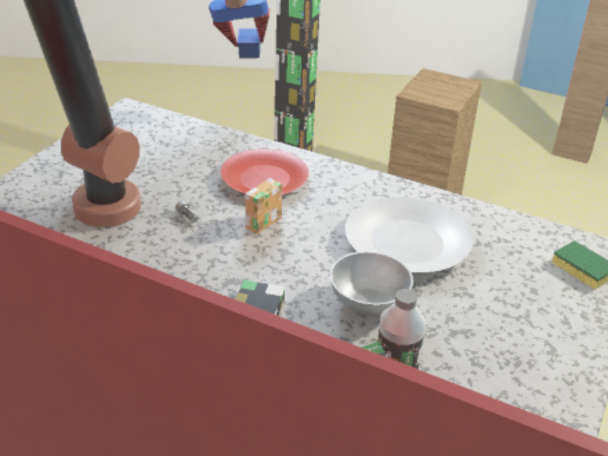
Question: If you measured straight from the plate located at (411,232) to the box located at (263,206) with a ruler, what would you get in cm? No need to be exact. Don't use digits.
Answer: twenty-eight centimetres

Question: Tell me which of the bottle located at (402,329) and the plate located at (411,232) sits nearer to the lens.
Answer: the bottle

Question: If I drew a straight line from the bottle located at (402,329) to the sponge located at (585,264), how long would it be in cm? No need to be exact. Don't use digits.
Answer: forty-six centimetres

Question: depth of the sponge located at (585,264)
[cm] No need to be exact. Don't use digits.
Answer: one hundred forty-two centimetres

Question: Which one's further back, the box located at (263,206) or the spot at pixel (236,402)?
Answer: the box located at (263,206)

